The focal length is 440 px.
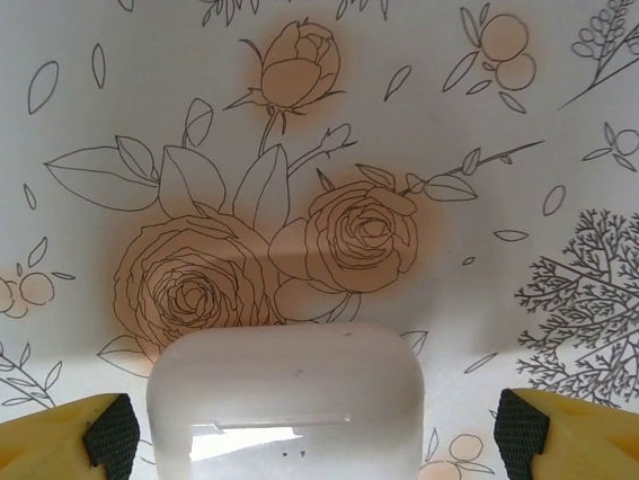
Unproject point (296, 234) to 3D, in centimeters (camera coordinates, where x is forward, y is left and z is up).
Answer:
(10.2, 0.5, 0.1)

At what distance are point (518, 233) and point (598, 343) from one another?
0.04 metres

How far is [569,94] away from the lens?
97 mm

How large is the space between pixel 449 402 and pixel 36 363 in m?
0.10

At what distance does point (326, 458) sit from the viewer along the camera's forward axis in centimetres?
8.6

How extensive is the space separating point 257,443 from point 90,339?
5.0 centimetres

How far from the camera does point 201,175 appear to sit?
99 millimetres

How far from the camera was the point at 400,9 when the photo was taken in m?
0.09

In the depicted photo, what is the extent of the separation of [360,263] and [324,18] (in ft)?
0.18

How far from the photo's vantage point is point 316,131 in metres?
0.10

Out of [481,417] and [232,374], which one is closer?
[232,374]

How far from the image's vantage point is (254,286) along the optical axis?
104 millimetres

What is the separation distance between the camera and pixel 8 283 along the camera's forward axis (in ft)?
0.34

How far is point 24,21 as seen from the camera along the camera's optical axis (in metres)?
0.09

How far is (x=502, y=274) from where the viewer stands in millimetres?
104

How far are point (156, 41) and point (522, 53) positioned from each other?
0.08 m

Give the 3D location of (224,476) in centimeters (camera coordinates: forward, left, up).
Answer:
(8.9, 1.9, -4.8)

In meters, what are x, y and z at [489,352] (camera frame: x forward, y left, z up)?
(0.107, -0.042, -0.027)

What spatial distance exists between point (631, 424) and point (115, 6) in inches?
4.96
